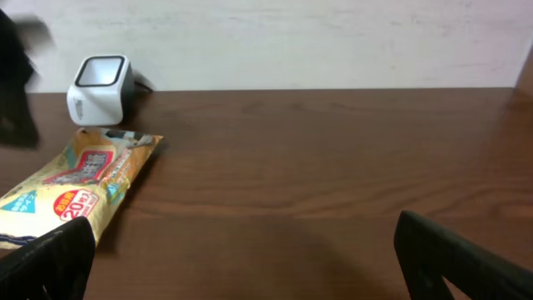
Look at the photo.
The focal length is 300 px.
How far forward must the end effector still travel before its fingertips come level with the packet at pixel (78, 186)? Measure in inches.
7.1
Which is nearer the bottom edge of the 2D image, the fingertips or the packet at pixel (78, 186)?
the fingertips
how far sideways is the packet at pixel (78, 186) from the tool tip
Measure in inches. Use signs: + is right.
-6.6
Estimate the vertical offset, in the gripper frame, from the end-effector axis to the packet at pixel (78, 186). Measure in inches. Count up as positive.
-4.1
